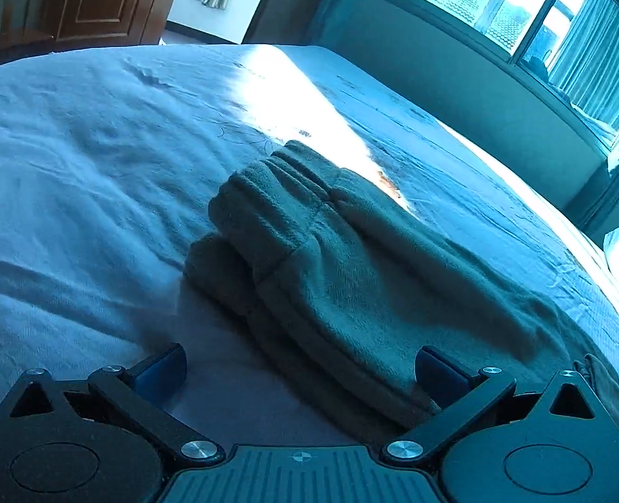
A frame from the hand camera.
Give me the range from the camera to the gathered waistband @ x=275, y=183. Give it in centimetres. -> Its depth is about 17.4 cm.
Give me the range from the camera to the sunlit bed @ x=44, y=183. Give it in centimetres. -> 15.8 cm, roughly.
Say the depth of the spot at x=79, y=355. Give it in centimetres. -> Roughly 10.8 cm.
Which object has the greater depth, the spot at x=555, y=281 or the spot at x=128, y=39? -> That would be the spot at x=128, y=39.
Quick one: depth of the spot at x=219, y=82, in centimetres? -> Looks like 40.8 cm.
Is the spot at x=248, y=363 less than 20 cm from the camera? -> Yes
What is the Euclidean distance between the sunlit bed @ x=44, y=183 and the gathered waistband @ x=275, y=183, in centimetres? -> My estimate is 13.7 cm.
Depth reading at the spot at x=487, y=44, in centimetres? -> I'd estimate 136.9 cm.
